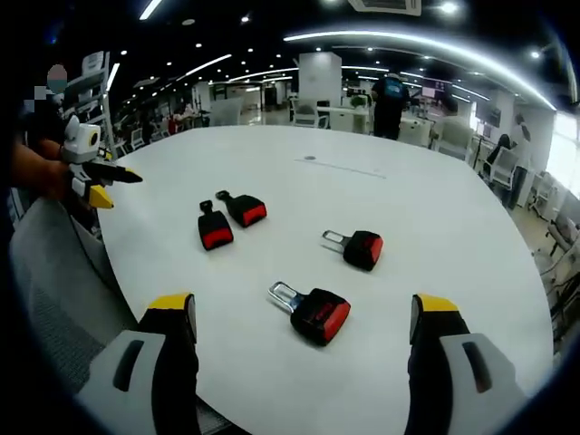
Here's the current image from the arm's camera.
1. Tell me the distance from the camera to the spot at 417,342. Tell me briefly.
61 mm, roughly.
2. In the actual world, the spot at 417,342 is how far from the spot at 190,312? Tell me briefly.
roughly 119 mm
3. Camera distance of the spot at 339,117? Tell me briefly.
2511 mm.
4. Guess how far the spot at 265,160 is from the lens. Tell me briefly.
Approximately 659 mm.
